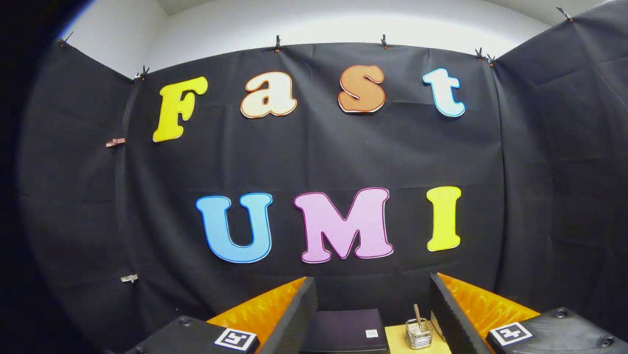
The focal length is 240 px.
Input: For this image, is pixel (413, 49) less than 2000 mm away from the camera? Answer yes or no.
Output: Yes.
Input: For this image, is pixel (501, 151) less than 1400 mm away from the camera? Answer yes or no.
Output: Yes.
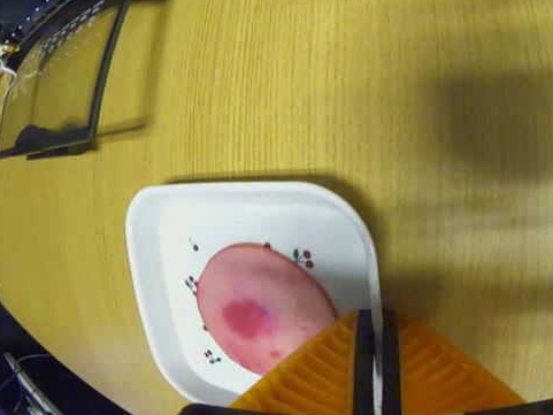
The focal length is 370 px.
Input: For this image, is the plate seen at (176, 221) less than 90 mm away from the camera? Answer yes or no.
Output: No.
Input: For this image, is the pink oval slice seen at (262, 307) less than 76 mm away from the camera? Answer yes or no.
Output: No.
